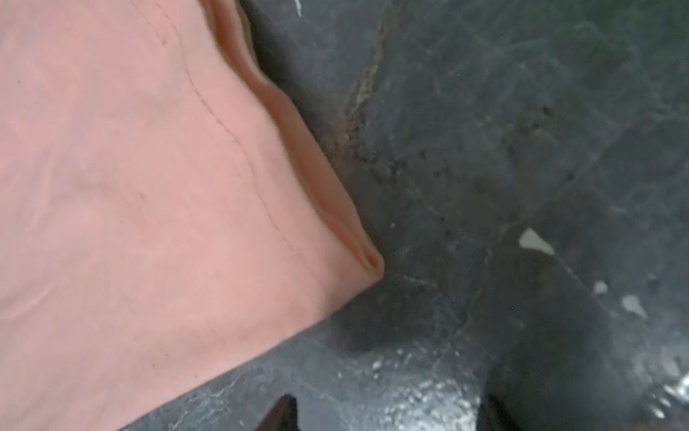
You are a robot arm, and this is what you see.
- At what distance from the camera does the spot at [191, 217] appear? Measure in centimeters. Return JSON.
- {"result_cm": 12.4}
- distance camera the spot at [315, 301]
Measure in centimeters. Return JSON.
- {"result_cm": 11.0}
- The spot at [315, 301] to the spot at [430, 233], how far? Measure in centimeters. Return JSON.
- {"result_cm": 4.0}
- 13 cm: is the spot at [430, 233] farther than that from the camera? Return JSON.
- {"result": false}
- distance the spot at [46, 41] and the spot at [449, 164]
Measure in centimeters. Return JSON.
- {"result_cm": 15.3}
